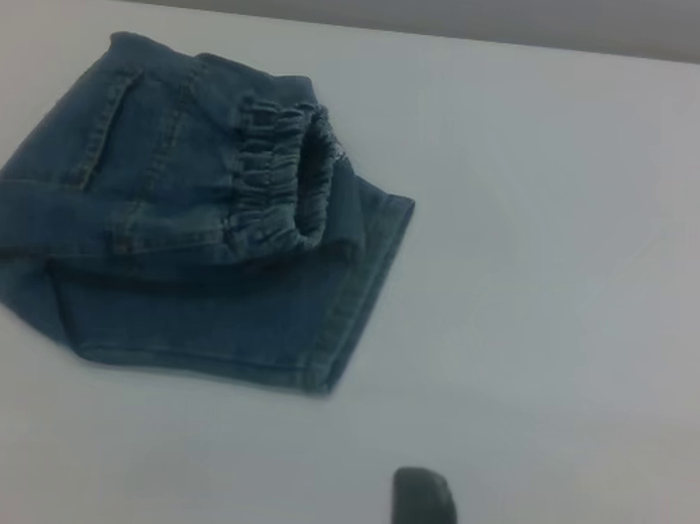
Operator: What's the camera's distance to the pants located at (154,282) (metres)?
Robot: 0.545
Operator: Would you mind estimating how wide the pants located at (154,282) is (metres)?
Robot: 0.280
